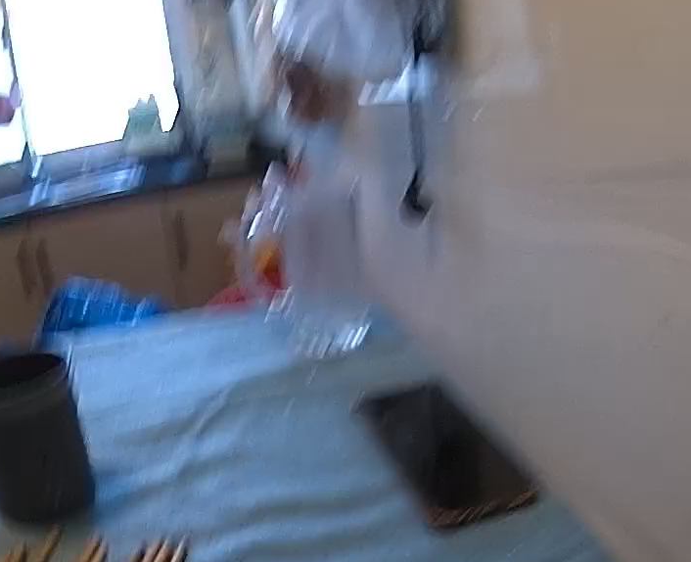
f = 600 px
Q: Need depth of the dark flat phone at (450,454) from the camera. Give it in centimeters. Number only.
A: 39.4
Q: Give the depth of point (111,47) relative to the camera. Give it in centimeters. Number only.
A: 191.4
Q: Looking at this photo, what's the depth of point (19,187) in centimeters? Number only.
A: 183.1
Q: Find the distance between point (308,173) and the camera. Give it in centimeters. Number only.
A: 139.7
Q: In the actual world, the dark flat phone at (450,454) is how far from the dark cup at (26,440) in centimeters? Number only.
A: 27.6
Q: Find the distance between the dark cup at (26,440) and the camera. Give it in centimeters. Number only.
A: 31.3
